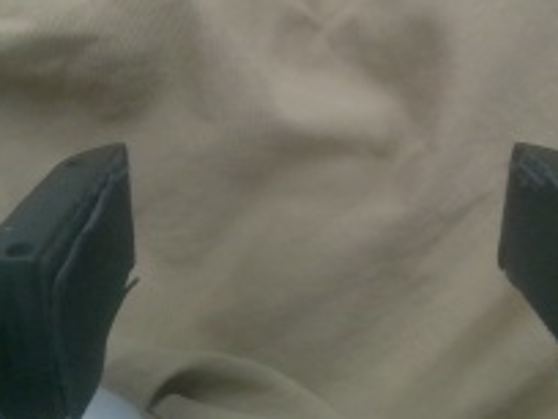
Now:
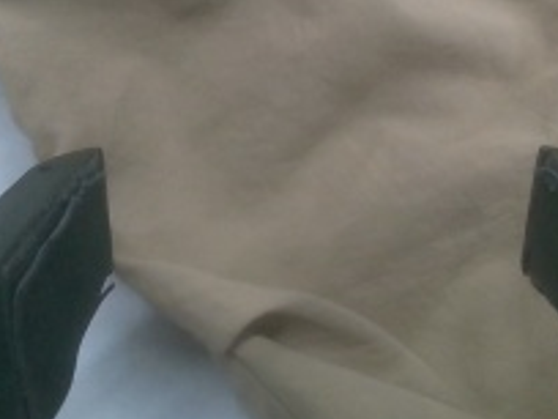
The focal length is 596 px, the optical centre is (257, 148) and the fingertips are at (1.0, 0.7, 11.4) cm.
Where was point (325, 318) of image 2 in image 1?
[233, 372]
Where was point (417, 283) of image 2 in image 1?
[311, 337]
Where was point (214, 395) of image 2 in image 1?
out of view
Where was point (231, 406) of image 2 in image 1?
out of view
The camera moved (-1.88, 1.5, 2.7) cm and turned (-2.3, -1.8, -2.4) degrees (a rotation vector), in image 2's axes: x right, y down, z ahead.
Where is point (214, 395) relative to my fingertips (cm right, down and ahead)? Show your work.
Same point in image 1: out of view, so can't triangulate
Estimated depth ≈ 12.0 cm
Right of the camera = (x − centre x) × depth / focal length = (214 − 257) × 12.0 / 596 = -0.9 cm
Down from the camera = (y − centre y) × depth / focal length = (395 − 148) × 12.0 / 596 = 5.0 cm
From the fingertips = (right, down, depth) − fingertips = (-0.9, 5.0, 12.0) − (1.0, 0.7, 11.4) = (-1.9, 4.3, 0.6) cm
Is that point where the fingertips would close? no
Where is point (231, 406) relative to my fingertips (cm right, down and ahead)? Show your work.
Same point in image 1: out of view, so can't triangulate
Estimated depth ≈ 12.0 cm
Right of the camera = (x − centre x) × depth / focal length = (231 − 257) × 12.0 / 596 = -0.5 cm
Down from the camera = (y − centre y) × depth / focal length = (406 − 148) × 12.0 / 596 = 5.2 cm
From the fingertips = (right, down, depth) − fingertips = (-0.5, 5.2, 12.0) − (1.0, 0.7, 11.4) = (-1.5, 4.5, 0.6) cm
Is that point where the fingertips would close? no
